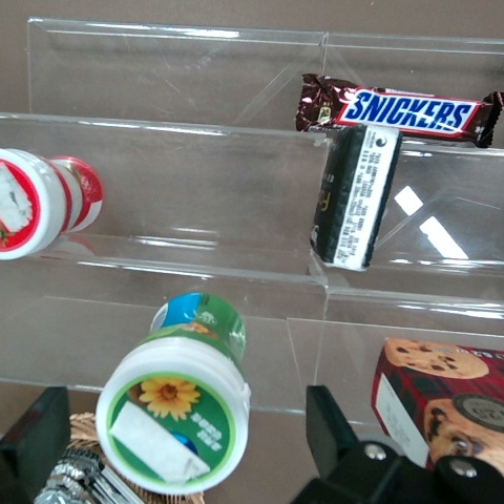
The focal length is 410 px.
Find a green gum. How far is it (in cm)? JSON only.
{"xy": [177, 425], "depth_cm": 13.9}
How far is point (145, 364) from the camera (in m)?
0.141
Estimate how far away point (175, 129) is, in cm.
32.4
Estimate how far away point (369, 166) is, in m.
0.204
